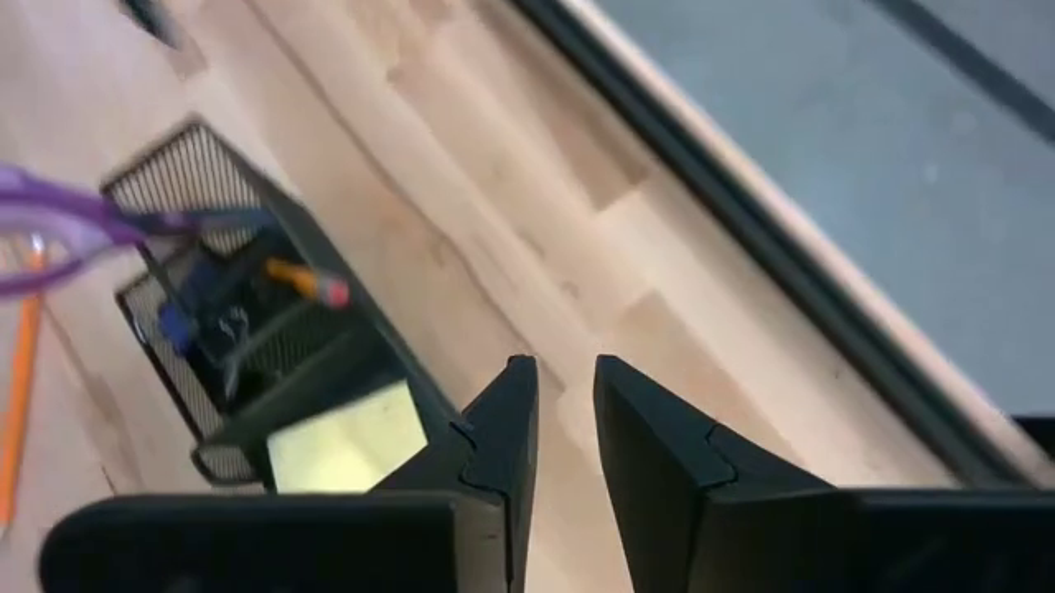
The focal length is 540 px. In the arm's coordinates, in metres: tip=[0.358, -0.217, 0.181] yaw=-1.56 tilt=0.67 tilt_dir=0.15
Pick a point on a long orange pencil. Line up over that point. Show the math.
Long orange pencil: pixel (27, 331)
Where the gripper would land: (583, 435)
Gap right in the image ≈ -0.329 m
Gap up in the image ≈ 0.059 m
Image right, in the arm's axes = (cos(yaw), sin(yaw)) = (cos(-1.56), sin(-1.56)) = (0.011, -1.000)
Image up, in the arm's axes = (-sin(yaw), cos(yaw)) = (1.000, 0.011)
Move = gap right · image right + gap up · image up = -0.329 · (0.011, -1.000) + 0.059 · (1.000, 0.011) = (0.055, 0.330) m
Target = tip + move = (0.358, -0.217) + (0.055, 0.330) = (0.413, 0.113) m
Distance to move = √(0.055² + 0.330²) = 0.335 m
Lined up before the move (within 0.02 m)? 0.335 ≥ 0.02, so no
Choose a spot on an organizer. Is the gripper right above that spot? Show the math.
Organizer: pixel (266, 356)
Where the gripper would land: (583, 435)
Gap right in the image ≈ -0.167 m
Gap up in the image ≈ 0.039 m
Image right, in the arm's axes = (cos(yaw), sin(yaw)) = (cos(-1.56), sin(-1.56)) = (0.011, -1.000)
Image up, in the arm's axes = (-sin(yaw), cos(yaw)) = (1.000, 0.011)
Move = gap right · image right + gap up · image up = -0.167 · (0.011, -1.000) + 0.039 · (1.000, 0.011) = (0.037, 0.167) m
Target = tip + move = (0.358, -0.217) + (0.037, 0.167) = (0.395, -0.050) m
Distance to move = √(0.037² + 0.167²) = 0.171 m
Lined up (within 0.02 m)? 0.171 ≥ 0.02, so no
